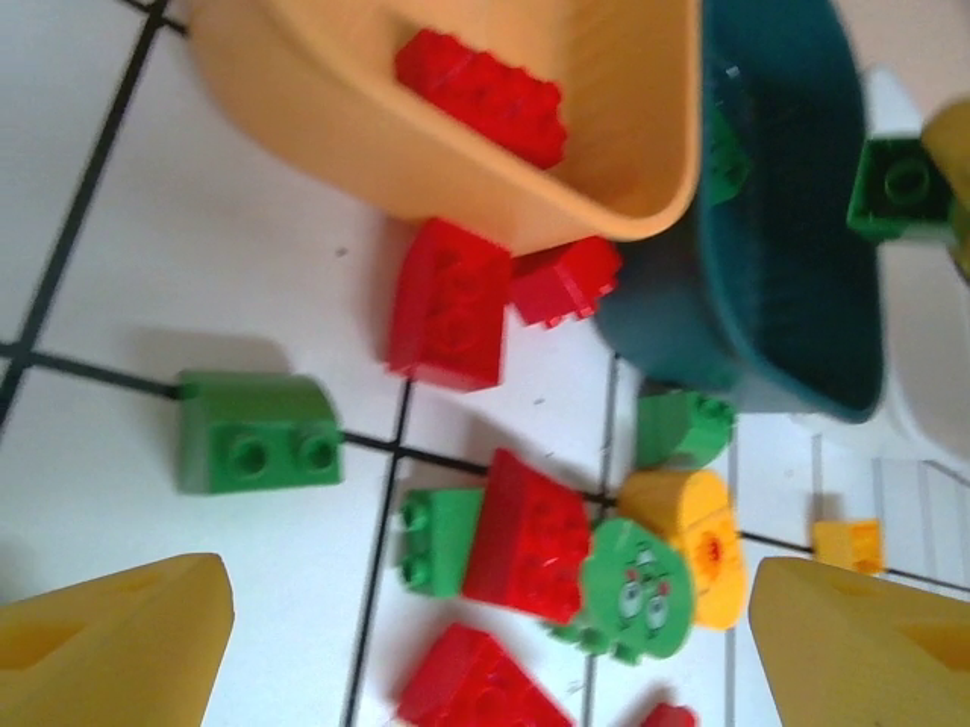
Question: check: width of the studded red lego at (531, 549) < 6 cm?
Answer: yep

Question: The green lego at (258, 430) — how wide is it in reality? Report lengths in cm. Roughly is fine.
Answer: About 4 cm across.

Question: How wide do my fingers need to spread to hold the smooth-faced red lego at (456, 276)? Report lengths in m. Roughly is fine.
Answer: My estimate is 0.04 m.

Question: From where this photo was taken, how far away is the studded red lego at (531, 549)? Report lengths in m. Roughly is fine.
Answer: That's 0.17 m.

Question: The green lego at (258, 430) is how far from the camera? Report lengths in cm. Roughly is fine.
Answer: 13 cm from the camera.

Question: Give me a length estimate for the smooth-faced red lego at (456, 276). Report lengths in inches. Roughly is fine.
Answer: It's about 2 in long.

